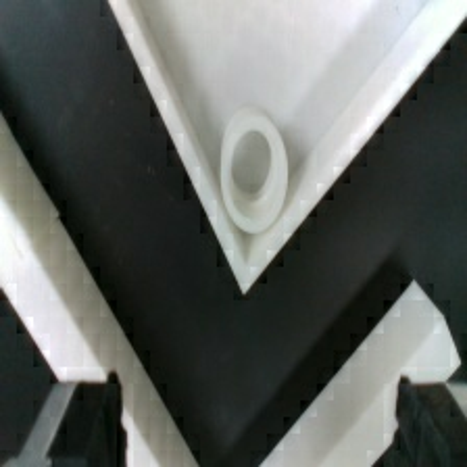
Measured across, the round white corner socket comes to 3.1cm.
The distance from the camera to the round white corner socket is 16.5cm.
